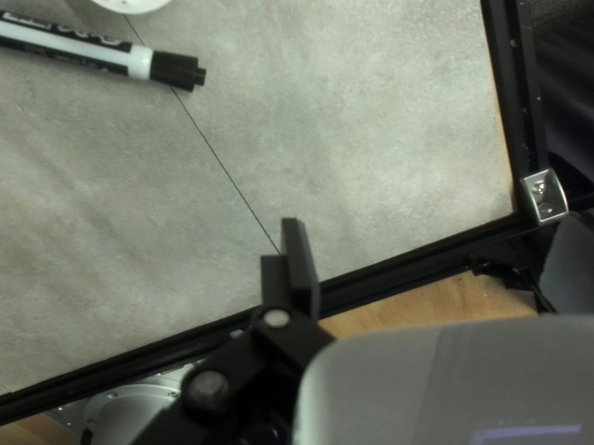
Distance to the spot at pixel x=22, y=423 exceeds distance to the spot at pixel x=441, y=196 by how much? Use a full sentence.
The spot at pixel x=22, y=423 sits deeper in the scene than the spot at pixel x=441, y=196, by 4.5 in.

Distance to the spot at pixel x=42, y=183 exceeds distance to the spot at pixel x=183, y=393 by how much? Use a full sentence.
The spot at pixel x=42, y=183 sits deeper in the scene than the spot at pixel x=183, y=393, by 6.5 in.

Distance to the spot at pixel x=191, y=190 exceeds distance to the spot at pixel x=11, y=39 by how much? Use a full sentence.
The spot at pixel x=191, y=190 sits deeper in the scene than the spot at pixel x=11, y=39, by 3.0 in.

Range to the spot at pixel x=550, y=420? Use a full sentence.
The scene depth at the spot at pixel x=550, y=420 is 2.6 in.

The spot at pixel x=42, y=183 to the spot at pixel x=441, y=196, how far? Use a full sentence.
From the spot at pixel x=42, y=183 to the spot at pixel x=441, y=196 it is 9.8 in.

